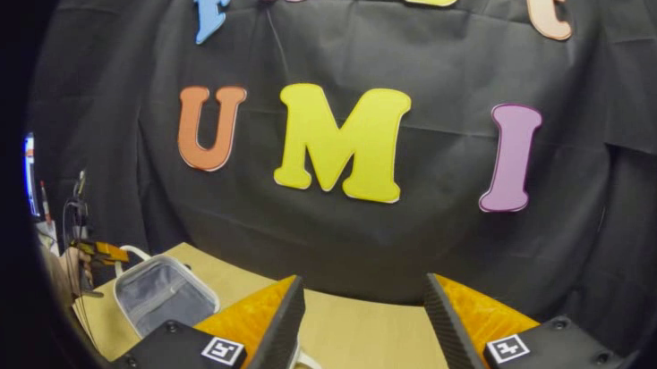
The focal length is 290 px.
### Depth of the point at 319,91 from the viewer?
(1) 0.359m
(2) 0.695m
2

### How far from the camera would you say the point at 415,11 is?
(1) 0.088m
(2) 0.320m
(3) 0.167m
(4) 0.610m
4

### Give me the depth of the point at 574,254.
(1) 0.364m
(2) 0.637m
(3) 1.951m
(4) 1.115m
2

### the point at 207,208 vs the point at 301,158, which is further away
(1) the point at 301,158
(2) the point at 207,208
2

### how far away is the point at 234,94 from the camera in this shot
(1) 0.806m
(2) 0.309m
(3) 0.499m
1

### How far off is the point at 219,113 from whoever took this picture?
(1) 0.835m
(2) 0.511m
1

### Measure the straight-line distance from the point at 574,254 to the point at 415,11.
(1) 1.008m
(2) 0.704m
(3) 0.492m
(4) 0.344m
1

